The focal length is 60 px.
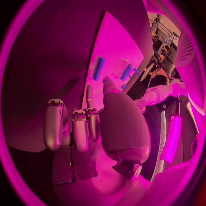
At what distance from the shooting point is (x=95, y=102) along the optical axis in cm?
27.4

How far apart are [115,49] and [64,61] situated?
0.125 metres

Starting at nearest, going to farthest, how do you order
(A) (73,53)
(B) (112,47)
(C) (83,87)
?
(A) (73,53) → (B) (112,47) → (C) (83,87)

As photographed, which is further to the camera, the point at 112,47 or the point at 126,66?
the point at 126,66

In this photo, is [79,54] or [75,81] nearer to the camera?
[79,54]

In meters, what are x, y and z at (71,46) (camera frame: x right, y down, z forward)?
(-0.051, -0.077, 0.074)

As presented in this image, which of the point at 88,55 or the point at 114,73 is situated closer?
the point at 88,55

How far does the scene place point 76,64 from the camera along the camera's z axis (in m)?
0.104

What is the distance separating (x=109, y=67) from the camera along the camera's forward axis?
16.4 cm

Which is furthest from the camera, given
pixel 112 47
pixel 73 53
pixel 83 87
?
pixel 83 87

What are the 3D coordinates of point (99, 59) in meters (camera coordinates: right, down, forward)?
(-0.005, -0.075, 0.113)

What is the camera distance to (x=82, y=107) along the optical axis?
0.768ft

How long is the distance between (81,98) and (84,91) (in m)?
0.027

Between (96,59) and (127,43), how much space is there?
116 mm

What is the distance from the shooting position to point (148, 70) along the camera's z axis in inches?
49.54

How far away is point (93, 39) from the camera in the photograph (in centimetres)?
8.5

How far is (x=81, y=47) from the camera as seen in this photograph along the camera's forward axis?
0.280 feet

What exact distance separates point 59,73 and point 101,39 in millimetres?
100

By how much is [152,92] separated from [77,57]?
0.490 meters

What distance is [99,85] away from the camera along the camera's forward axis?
0.201 metres

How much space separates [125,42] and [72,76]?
163 millimetres

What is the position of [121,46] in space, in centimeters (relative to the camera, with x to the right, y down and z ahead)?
(5.7, -12.7, 13.0)

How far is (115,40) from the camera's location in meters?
0.106
